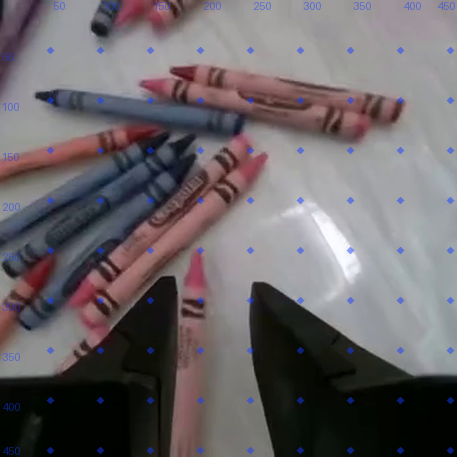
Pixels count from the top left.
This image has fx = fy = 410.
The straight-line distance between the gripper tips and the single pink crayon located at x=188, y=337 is 38 millimetres.
